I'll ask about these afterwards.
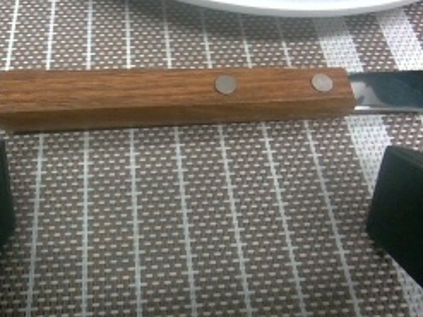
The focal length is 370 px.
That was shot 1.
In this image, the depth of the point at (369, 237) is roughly 10 cm.
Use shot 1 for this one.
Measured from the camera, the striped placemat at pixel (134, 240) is 9 cm away.
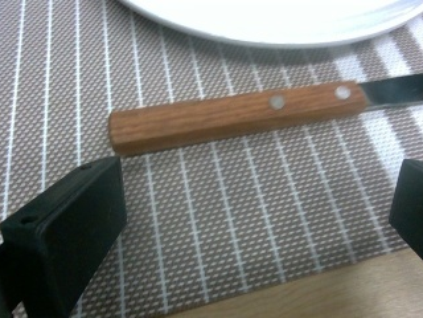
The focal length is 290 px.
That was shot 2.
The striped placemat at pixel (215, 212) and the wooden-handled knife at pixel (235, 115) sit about 4 cm from each other.
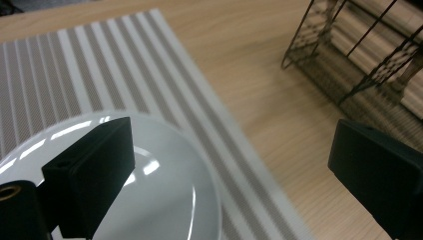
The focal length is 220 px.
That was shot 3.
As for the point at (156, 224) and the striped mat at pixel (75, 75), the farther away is the striped mat at pixel (75, 75).
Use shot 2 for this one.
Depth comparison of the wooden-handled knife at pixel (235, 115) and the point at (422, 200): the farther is the wooden-handled knife at pixel (235, 115).
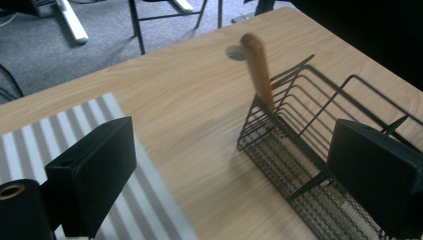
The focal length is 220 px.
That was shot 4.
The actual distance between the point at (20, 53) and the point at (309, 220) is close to 163 cm.
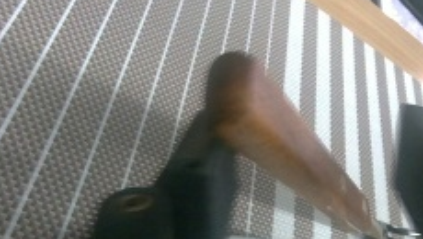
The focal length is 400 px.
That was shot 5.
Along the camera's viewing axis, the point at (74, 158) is 14 cm out.
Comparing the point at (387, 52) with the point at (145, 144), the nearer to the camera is the point at (145, 144).
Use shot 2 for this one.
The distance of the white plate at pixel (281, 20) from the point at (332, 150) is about 7 cm.
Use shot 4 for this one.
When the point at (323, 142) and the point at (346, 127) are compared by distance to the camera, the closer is the point at (346, 127).
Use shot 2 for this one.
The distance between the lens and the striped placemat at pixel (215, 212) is 10 cm.
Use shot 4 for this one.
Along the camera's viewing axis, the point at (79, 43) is 131 cm out.
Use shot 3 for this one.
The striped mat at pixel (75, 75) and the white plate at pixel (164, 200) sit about 19 cm from each other.
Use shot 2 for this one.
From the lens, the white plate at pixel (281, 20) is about 13 cm away.
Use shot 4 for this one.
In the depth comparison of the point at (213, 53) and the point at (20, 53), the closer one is the point at (213, 53).
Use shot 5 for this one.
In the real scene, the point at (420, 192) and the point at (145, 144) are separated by 10 cm, point to point.
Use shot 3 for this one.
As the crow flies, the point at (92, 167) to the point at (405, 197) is 9 cm.
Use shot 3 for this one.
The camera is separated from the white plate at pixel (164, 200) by 20 cm.
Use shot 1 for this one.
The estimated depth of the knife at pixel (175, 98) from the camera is 10 cm.
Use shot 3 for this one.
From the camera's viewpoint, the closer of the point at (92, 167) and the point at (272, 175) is the point at (92, 167).
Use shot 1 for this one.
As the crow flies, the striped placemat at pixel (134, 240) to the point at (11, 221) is 3 cm.
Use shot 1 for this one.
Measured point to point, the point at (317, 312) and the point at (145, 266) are 4 cm apart.
